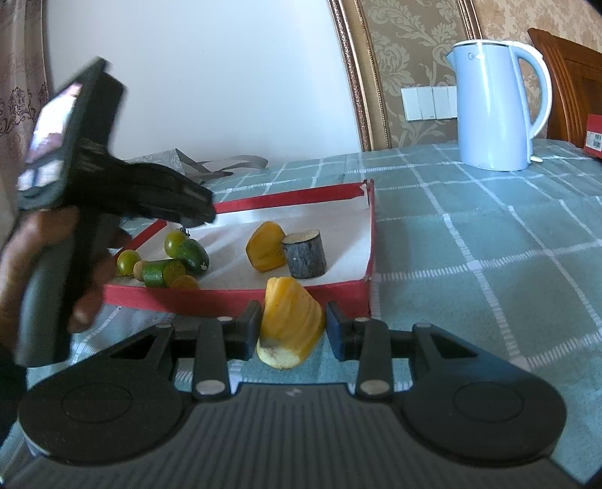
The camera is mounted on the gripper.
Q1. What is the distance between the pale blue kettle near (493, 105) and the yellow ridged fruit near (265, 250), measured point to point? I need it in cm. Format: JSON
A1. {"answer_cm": 44.3}

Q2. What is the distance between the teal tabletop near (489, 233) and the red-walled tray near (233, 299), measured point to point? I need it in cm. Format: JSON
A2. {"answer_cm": 25.1}

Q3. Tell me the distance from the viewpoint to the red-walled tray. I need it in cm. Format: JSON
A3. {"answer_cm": 19.8}

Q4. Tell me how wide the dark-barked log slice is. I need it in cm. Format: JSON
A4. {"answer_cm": 3.4}

